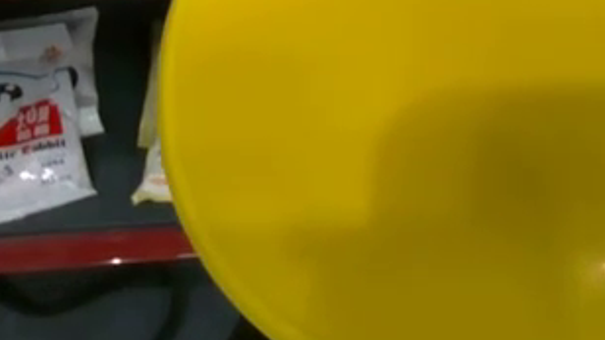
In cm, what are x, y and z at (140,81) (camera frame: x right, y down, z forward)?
(-19.9, -11.1, 86.6)

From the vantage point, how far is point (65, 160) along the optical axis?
31.12 inches

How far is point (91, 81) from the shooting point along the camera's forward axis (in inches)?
33.21

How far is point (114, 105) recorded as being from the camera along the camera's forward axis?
2.793 ft

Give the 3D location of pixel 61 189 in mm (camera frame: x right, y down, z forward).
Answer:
(-264, 22, 787)

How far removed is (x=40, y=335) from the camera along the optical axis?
3.796 ft

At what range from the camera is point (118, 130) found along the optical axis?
0.84 m

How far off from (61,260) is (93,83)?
21.4 cm

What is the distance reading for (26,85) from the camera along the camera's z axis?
0.80 meters

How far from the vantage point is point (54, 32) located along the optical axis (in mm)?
826

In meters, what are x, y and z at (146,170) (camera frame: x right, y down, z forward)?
(-0.174, 0.000, 0.787)

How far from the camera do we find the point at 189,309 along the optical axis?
1.18 m

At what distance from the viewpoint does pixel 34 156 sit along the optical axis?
31.02 inches
